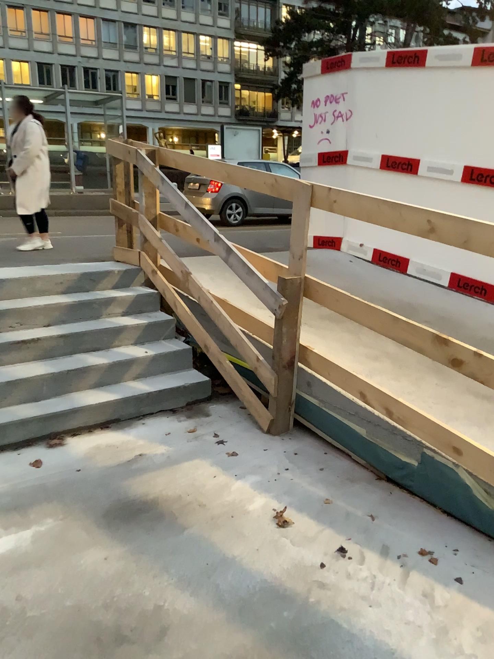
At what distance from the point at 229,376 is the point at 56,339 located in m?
1.26

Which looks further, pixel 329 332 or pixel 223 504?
pixel 329 332

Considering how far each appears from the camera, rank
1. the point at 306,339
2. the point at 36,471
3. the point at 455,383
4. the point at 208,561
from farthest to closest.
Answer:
1. the point at 306,339
2. the point at 455,383
3. the point at 36,471
4. the point at 208,561

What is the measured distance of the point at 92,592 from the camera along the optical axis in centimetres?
208

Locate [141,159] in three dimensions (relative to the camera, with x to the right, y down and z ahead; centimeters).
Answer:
(-82, -127, 427)

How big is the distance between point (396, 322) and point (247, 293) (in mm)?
2012

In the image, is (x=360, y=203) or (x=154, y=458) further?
(x=154, y=458)

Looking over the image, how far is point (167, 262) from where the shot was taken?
14.0 ft

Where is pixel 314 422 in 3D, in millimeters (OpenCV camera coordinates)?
(409, 601, 3287)

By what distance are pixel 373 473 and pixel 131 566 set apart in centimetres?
133

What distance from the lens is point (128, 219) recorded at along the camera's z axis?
15.2ft

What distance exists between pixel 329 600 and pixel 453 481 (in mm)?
826

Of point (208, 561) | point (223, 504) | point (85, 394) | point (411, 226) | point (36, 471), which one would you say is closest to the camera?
point (208, 561)

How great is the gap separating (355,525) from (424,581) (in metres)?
0.42

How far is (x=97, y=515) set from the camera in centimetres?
258

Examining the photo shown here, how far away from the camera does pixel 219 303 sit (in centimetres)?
382

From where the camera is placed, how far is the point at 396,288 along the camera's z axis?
16.4 feet

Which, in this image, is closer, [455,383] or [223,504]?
[223,504]

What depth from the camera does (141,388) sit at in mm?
3734

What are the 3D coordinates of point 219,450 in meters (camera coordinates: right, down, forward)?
(-0.16, 0.75, 3.20)

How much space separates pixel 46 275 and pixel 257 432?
7.25ft

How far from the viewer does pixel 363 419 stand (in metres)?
2.94

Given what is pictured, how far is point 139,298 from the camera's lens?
175 inches
